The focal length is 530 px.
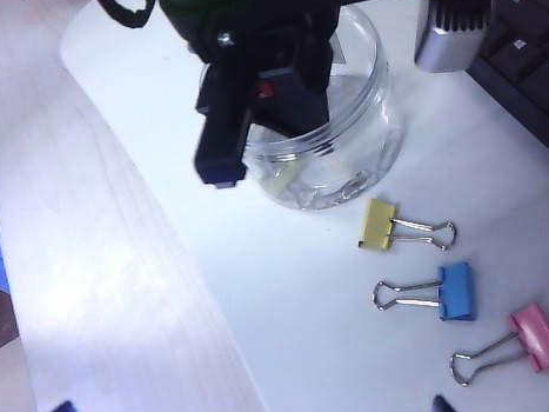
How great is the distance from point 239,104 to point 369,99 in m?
0.088

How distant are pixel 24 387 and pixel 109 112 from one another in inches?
42.00

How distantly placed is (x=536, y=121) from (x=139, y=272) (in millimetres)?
279

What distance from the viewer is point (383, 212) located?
281 millimetres

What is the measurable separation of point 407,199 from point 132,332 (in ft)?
0.687

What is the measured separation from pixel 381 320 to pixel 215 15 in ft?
0.525

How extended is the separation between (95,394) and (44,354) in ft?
0.184

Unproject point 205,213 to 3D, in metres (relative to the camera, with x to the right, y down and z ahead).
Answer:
(-0.042, 0.005, 0.330)

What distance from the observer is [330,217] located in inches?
11.75

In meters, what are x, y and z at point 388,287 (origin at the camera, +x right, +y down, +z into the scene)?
(0.057, 0.041, 0.267)

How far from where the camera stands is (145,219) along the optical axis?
41.4cm

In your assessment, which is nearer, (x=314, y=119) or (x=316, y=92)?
(x=316, y=92)

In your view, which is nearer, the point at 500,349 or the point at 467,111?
the point at 500,349

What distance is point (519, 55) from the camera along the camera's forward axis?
277mm

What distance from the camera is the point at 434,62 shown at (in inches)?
7.47

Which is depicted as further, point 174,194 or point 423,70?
point 174,194

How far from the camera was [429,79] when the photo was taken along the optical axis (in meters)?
0.317

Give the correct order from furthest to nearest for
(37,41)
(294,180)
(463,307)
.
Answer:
(37,41) > (294,180) > (463,307)

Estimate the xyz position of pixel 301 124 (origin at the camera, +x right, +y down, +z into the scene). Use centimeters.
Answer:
(1.3, -3.8, 24.9)

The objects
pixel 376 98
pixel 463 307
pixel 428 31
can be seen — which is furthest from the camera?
pixel 376 98

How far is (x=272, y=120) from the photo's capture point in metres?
0.246

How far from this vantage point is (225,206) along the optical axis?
0.327m

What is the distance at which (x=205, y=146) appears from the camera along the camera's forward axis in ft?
0.615
